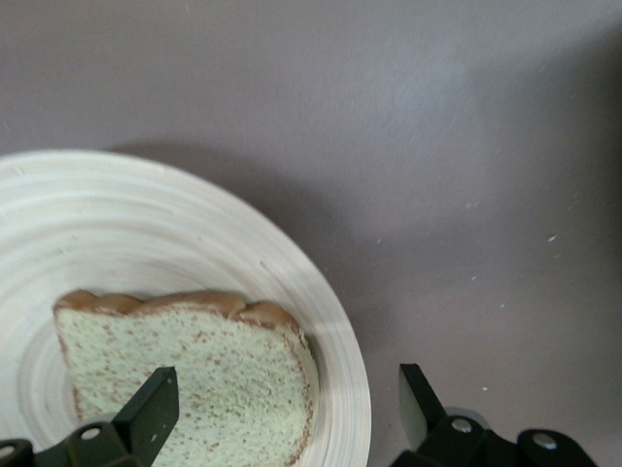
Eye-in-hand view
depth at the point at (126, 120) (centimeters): 22
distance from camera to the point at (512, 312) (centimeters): 25
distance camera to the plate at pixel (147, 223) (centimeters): 20
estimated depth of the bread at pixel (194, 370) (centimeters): 21
